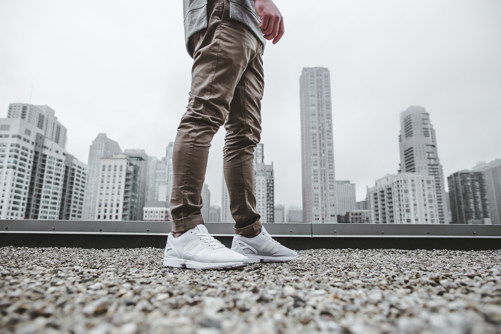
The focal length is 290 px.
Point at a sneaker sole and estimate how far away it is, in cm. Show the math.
Position in the image: (201, 264)
Opposite edges: (163, 262), (245, 265)
Span in pixels = √((245 - 163)² + (265 - 262)²) = 82 px
Physical span ≈ 26.5 cm
Distance from the camera = focal length · physical span / span in pixels = 290 · 26.5 / 82 = 93.7 cm
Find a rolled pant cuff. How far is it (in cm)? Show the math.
Position in the image: (249, 229)
Opposite edges: (235, 233), (262, 225)
Span in pixels = √((262 - 235)² + (233 - 225)²) = 28 px
Physical span ≈ 11.2 cm
Distance from the camera = focal length · physical span / span in pixels = 290 · 11.2 / 28 = 116.0 cm
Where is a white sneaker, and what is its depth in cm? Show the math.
Position in the image: (200, 252)
Opposite edges: (165, 246), (248, 259)
Span in pixels = √((248 - 165)² + (259 - 246)²) = 84 px
Physical span ≈ 27.7 cm
Distance from the camera = focal length · physical span / span in pixels = 290 · 27.7 / 84 = 95.6 cm
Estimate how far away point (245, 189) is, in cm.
114.8
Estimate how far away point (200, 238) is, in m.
0.969
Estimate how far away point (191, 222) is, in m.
0.987
